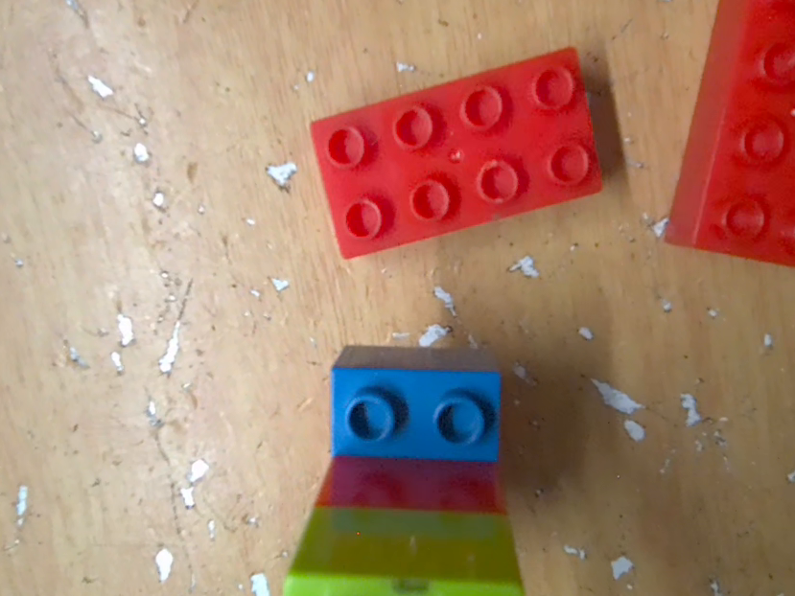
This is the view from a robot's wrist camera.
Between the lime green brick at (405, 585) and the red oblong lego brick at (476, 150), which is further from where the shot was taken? red oblong lego brick
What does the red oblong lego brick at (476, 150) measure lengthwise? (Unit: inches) 2.5
